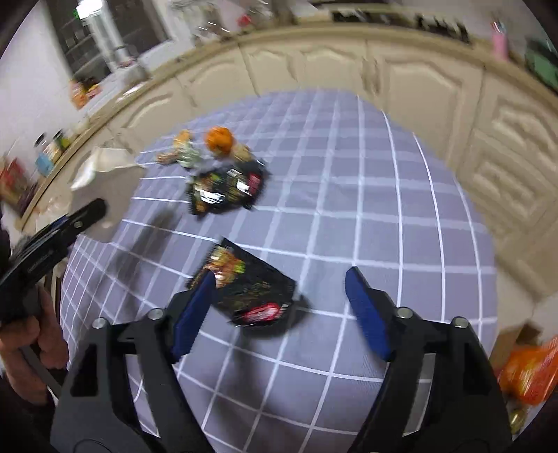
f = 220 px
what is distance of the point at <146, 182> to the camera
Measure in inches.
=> 10.9
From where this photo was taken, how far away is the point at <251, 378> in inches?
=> 4.2
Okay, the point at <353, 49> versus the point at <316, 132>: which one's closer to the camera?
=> point at <316, 132>
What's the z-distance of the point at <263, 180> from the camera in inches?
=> 8.2
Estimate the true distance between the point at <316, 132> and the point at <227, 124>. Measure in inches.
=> 6.0
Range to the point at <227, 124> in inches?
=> 12.3
